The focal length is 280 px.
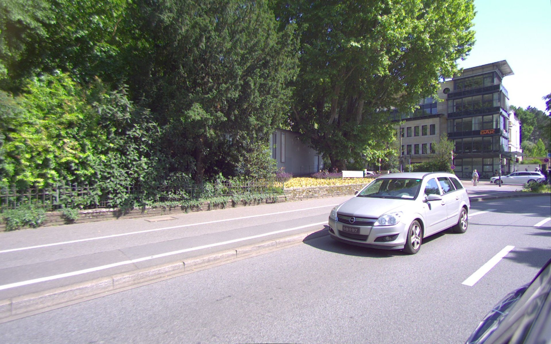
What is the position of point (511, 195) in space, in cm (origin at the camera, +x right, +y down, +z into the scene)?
(1312, 144, 1562)

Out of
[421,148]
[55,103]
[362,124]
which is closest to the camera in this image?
[55,103]

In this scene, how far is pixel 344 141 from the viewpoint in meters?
27.9

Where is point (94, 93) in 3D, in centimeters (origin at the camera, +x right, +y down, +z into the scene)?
(-546, -222, 875)

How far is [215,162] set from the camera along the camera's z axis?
1319cm

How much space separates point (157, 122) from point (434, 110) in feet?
199

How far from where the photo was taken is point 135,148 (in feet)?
28.3

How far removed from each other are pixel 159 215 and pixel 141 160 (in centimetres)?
171

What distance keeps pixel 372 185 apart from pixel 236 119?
5.72 m

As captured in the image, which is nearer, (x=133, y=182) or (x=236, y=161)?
(x=133, y=182)

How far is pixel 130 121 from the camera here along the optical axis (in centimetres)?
881

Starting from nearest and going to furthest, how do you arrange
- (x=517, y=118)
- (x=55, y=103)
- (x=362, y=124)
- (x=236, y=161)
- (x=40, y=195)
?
(x=40, y=195)
(x=55, y=103)
(x=236, y=161)
(x=362, y=124)
(x=517, y=118)

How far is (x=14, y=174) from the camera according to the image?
22.5 feet

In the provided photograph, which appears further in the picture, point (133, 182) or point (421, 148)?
point (421, 148)

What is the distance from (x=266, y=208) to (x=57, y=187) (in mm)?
6261

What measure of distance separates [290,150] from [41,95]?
25.3m

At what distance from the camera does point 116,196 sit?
8.07 m

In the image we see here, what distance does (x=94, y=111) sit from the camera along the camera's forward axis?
805 cm

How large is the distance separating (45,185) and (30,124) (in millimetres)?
1702

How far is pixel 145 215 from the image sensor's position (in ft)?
28.1

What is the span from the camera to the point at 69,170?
25.1 ft

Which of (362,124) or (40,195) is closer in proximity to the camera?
(40,195)

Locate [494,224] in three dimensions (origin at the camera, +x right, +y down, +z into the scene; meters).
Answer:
(6.21, 1.48, 7.94)
